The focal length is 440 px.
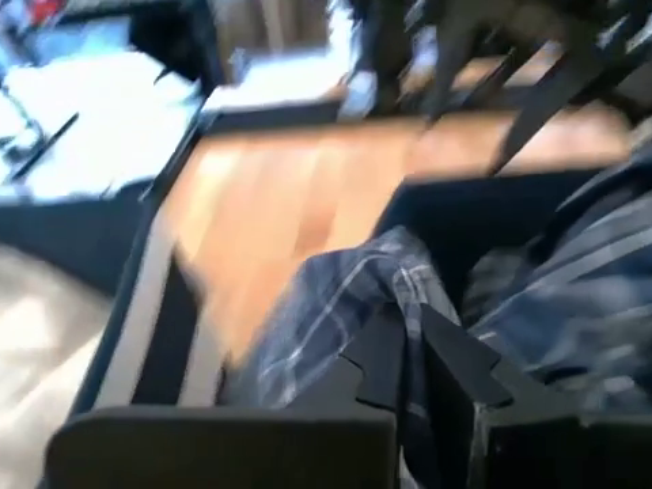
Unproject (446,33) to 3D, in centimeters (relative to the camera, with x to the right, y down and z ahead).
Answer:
(6.3, -11.1, 22.7)

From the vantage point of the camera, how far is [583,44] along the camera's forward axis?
218 millimetres

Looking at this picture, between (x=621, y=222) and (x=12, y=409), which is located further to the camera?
(x=12, y=409)

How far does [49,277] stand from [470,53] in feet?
1.075

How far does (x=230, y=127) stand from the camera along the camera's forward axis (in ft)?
2.852

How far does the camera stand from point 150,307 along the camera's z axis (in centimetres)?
25.2

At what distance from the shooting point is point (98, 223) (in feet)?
1.001

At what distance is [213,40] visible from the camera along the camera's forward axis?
2.606 metres

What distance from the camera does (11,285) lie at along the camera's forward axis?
0.323 meters

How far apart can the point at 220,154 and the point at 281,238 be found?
0.271 m

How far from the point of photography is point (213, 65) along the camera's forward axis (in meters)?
2.728

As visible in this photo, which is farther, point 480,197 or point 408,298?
point 480,197

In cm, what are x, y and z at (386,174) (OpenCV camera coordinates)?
(9.4, -10.8, 67.5)

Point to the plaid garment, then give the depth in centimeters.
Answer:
[406, 294], 10.0 centimeters

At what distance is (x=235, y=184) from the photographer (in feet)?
2.383

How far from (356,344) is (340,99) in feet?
2.795

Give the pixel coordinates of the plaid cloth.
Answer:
(321, 306)

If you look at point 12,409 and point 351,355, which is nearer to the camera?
point 351,355

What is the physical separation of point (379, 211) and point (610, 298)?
1.544ft
